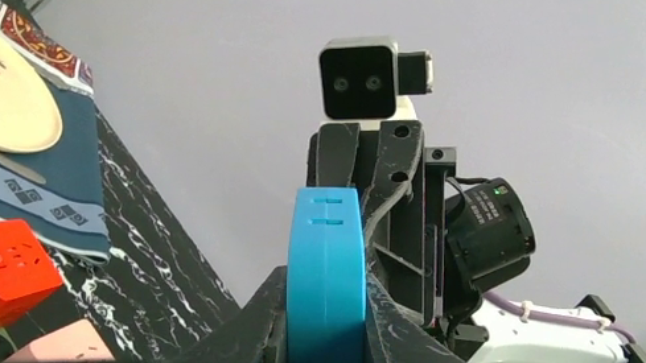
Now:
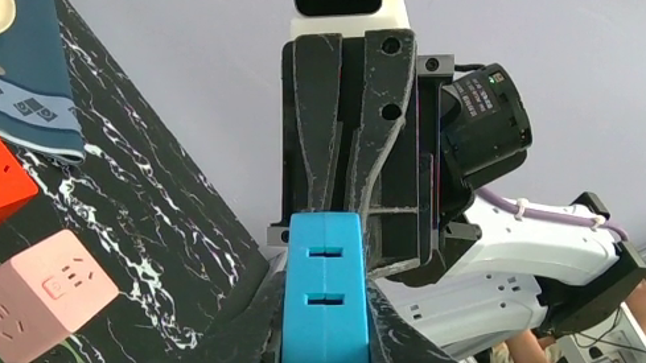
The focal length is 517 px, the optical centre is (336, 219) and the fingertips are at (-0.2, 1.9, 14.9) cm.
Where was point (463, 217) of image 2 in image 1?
[470, 319]
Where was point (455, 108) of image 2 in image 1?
[460, 204]
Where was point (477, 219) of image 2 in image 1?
[484, 321]
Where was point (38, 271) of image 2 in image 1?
[54, 355]
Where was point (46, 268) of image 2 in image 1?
[62, 353]
